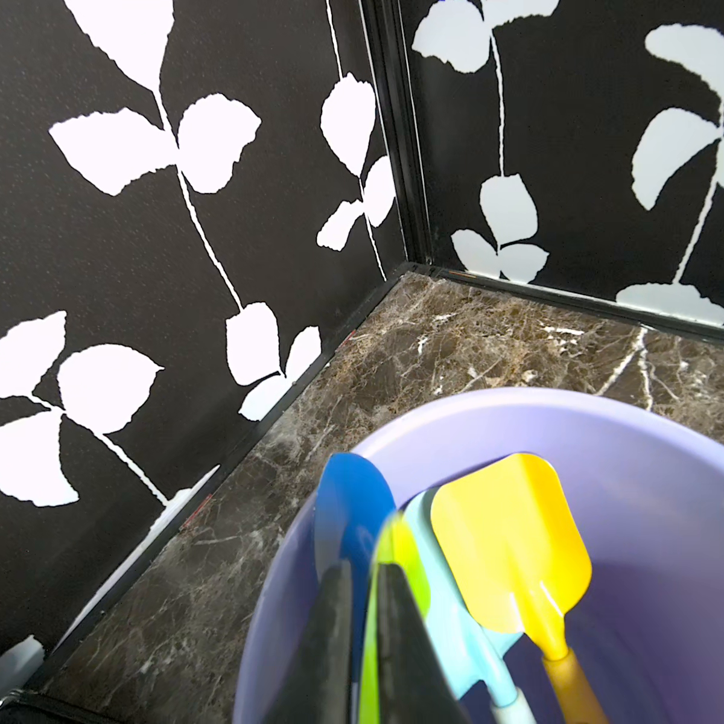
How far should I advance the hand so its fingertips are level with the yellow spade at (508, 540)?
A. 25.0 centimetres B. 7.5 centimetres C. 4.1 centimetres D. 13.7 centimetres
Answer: B
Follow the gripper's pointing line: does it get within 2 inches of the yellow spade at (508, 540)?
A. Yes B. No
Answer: B
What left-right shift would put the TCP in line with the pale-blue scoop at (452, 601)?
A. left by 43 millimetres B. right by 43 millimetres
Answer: B
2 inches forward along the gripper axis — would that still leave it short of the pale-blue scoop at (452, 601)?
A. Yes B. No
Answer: A
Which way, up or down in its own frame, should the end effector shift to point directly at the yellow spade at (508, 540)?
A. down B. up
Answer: A
